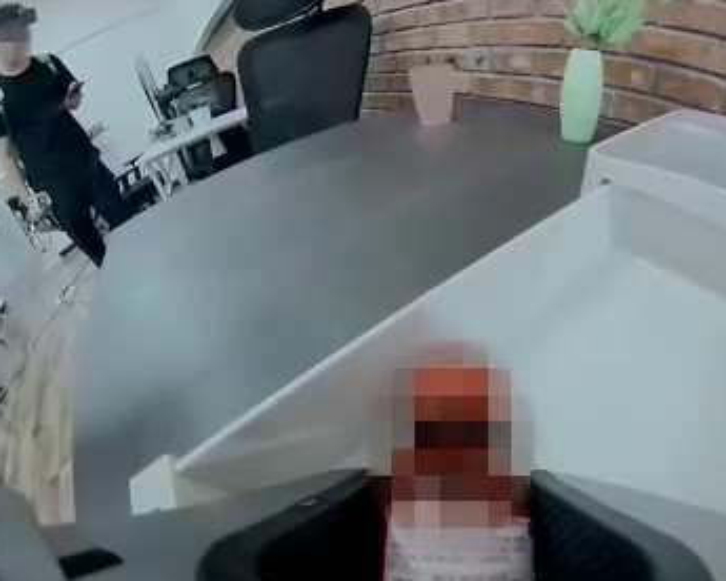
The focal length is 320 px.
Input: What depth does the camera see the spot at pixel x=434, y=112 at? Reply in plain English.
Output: The range from the camera to the spot at pixel x=434, y=112 is 53.6 cm.
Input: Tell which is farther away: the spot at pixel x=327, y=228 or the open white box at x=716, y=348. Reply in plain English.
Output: Of the spot at pixel x=327, y=228 and the open white box at x=716, y=348, the camera is farther from the spot at pixel x=327, y=228.
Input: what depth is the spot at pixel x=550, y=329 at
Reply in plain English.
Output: Measured from the camera, the spot at pixel x=550, y=329 is 12.7 cm away.
